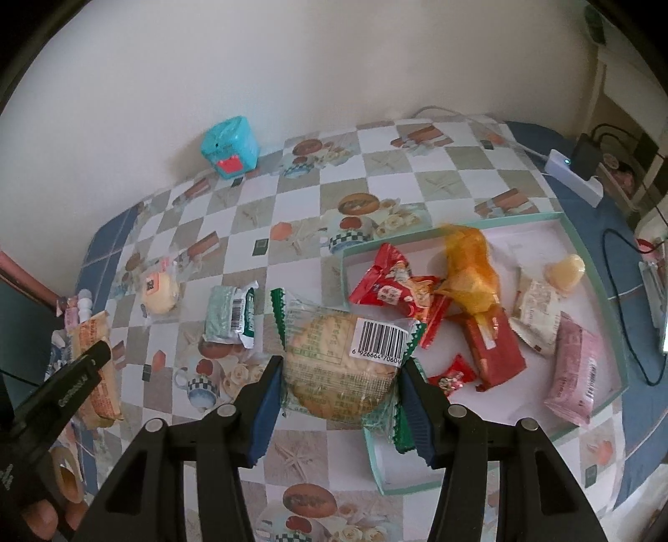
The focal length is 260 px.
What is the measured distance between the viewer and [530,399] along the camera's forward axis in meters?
0.181

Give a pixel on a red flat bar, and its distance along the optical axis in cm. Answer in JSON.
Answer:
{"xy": [492, 350], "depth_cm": 18.6}

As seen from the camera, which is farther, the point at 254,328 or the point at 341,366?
the point at 254,328

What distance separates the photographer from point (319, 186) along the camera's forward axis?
0.341 metres

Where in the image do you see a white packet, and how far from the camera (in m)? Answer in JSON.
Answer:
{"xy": [538, 317], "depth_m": 0.191}

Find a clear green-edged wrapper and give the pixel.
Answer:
(340,367)

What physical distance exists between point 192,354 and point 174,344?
0.128ft

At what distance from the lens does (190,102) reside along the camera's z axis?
306mm

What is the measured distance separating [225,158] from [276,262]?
0.743 feet

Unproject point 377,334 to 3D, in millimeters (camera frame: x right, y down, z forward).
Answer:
(17, 17, 108)

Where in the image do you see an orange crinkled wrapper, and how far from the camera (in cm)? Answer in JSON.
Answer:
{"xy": [469, 271], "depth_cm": 18.6}

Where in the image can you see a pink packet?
(578, 371)

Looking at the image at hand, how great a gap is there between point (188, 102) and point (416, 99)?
41.1cm

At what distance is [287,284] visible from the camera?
285 mm

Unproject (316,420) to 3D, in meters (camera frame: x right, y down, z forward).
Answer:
(-0.021, 0.119, 0.221)

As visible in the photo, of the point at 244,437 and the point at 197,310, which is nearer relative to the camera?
the point at 244,437

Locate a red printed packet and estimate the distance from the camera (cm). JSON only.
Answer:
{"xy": [388, 287], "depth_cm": 20.9}

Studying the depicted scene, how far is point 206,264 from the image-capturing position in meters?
0.327

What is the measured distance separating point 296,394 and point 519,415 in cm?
21.5

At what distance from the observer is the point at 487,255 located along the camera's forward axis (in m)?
0.190

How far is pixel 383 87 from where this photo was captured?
1.076 feet

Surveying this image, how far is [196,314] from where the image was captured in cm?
29.6

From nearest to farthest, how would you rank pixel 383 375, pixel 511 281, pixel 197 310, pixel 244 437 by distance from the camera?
pixel 244 437 → pixel 383 375 → pixel 511 281 → pixel 197 310
